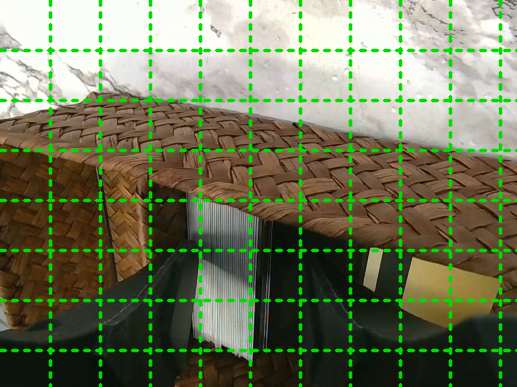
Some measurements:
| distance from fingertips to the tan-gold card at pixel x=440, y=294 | 9.0 cm |
